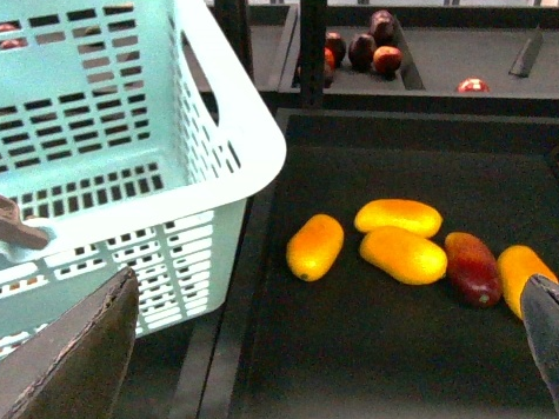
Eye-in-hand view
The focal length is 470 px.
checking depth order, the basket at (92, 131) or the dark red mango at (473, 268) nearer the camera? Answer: the basket
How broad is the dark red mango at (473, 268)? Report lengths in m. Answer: 0.062 meters
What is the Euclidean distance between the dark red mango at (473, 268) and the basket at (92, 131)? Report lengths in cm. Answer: 47.4 centimeters
